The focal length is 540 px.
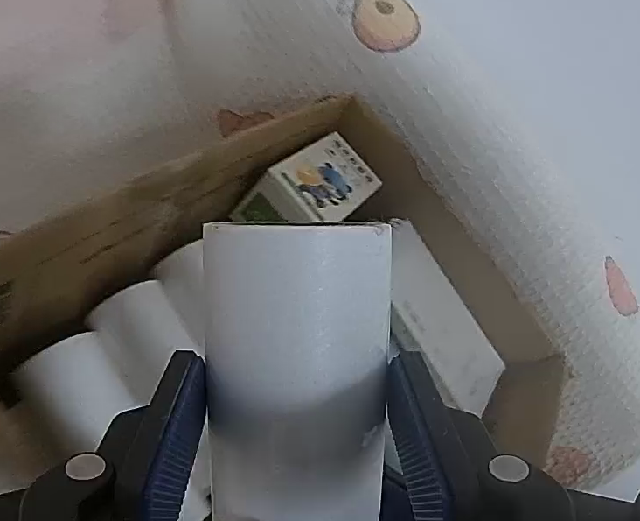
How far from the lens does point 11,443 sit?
12.9 centimetres

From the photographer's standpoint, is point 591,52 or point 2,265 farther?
point 591,52

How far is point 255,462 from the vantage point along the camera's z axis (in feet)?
0.37

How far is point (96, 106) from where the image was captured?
0.43 metres

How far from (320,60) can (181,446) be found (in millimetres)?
328

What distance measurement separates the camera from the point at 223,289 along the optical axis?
11.2cm

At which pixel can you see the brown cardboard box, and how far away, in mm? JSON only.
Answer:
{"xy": [107, 224], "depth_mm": 206}

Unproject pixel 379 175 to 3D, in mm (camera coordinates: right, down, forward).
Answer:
(40, -58, 364)

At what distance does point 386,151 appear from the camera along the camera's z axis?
0.36 m

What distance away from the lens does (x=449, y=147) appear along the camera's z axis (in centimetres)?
35.5

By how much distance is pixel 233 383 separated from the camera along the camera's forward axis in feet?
0.37

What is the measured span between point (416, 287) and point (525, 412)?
11.4cm

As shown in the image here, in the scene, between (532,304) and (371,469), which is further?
(532,304)

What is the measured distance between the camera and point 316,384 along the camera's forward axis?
0.11 meters

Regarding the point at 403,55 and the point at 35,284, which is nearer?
the point at 35,284

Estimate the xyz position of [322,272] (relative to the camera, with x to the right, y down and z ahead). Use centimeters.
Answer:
(0.0, 0.2, 10.9)

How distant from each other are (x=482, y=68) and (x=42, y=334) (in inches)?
13.30

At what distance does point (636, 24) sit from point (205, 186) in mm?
369
